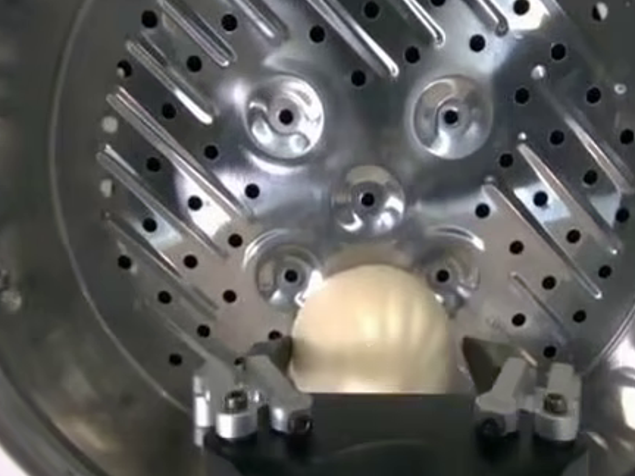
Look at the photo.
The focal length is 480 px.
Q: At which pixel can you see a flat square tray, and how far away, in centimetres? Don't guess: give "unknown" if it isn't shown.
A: unknown
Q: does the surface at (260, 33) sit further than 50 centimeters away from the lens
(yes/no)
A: no
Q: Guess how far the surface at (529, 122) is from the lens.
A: about 20.5 centimeters
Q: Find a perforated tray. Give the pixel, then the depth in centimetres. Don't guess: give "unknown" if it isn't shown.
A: (366, 153), 21.4 centimeters
